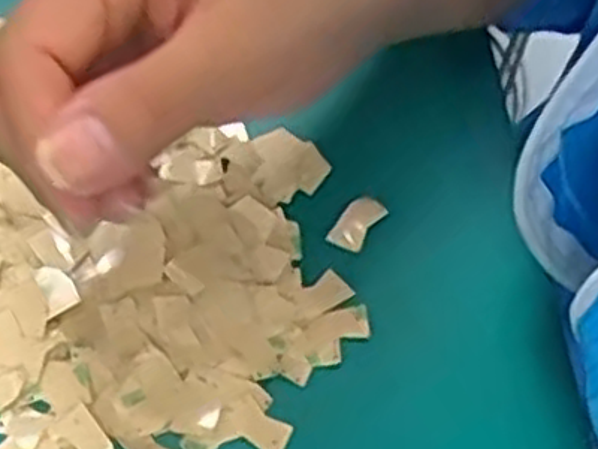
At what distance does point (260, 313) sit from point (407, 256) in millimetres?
52

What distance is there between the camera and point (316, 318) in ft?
1.000

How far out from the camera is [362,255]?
0.318m

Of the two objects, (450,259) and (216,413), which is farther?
(450,259)

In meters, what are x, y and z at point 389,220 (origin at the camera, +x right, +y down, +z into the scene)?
(0.029, -0.001, 0.323)

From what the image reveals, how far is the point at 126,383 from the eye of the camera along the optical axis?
28.7 centimetres

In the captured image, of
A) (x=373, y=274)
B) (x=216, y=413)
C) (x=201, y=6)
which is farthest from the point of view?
(x=373, y=274)

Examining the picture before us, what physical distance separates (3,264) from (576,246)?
0.175m

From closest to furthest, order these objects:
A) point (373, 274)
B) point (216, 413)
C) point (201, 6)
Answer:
point (201, 6)
point (216, 413)
point (373, 274)

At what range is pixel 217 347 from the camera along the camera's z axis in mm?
292

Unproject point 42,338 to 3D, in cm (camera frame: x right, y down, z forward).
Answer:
(-7.7, 3.4, 29.0)

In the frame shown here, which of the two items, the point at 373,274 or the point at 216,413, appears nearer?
the point at 216,413

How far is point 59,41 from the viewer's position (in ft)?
0.708

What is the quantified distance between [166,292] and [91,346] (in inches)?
1.10

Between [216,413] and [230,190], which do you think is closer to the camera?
[216,413]

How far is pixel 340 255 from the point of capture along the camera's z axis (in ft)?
1.041

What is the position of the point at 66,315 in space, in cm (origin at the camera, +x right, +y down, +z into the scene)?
(-7.0, 2.7, 29.2)

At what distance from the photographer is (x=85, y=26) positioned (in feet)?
0.719

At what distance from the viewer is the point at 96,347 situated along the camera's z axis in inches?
11.40

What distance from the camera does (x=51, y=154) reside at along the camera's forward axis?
0.662 feet

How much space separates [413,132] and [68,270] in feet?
0.406

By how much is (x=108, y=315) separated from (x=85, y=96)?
0.102 meters

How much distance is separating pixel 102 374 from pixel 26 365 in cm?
2.3
